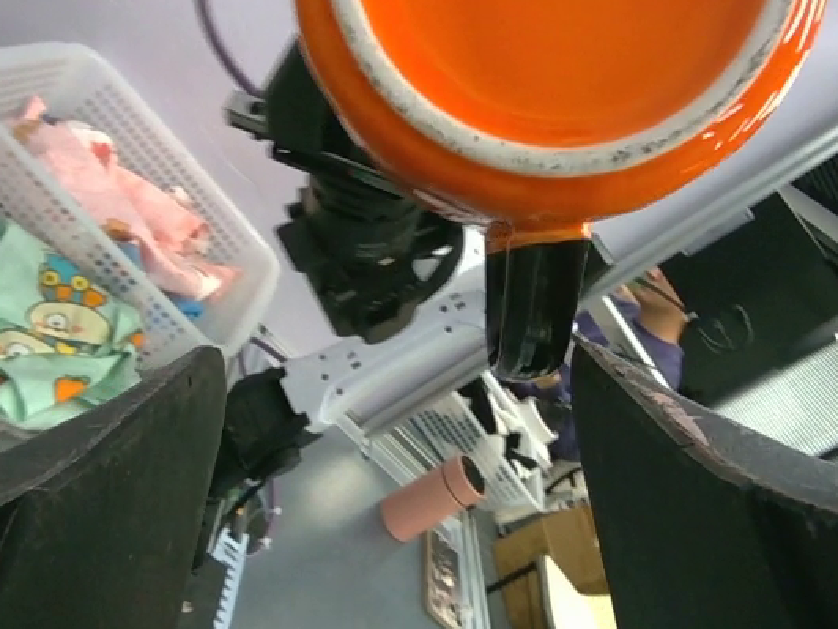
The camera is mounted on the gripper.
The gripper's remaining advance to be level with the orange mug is 15 mm.
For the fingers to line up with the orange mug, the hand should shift 26 mm to the right.
